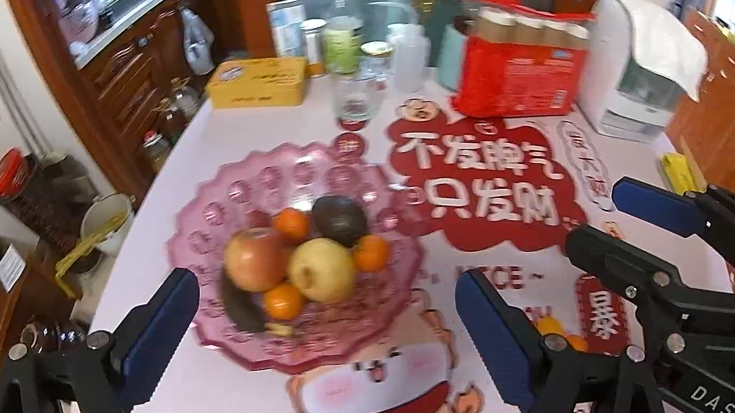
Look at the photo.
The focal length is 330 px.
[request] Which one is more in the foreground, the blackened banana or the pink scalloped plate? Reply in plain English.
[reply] The blackened banana is nearer the lens.
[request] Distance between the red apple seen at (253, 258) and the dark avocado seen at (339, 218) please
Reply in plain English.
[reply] roughly 10.1cm
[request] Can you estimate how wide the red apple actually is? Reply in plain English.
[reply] Somewhere near 6.3cm.
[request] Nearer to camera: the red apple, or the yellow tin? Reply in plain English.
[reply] The red apple sits closer.
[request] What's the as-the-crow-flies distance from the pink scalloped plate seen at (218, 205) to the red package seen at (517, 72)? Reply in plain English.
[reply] Around 50.5cm, point to point.
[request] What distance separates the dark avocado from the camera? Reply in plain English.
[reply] Maybe 34.7cm.
